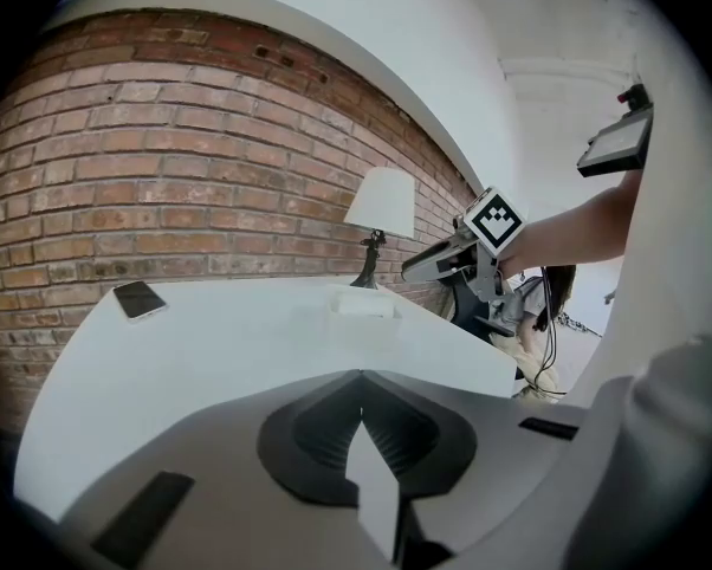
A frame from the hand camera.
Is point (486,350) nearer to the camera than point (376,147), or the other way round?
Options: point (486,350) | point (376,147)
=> point (486,350)
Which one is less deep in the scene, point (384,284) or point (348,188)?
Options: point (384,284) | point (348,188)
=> point (348,188)
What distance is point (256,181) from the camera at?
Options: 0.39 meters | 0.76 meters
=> 0.39 meters
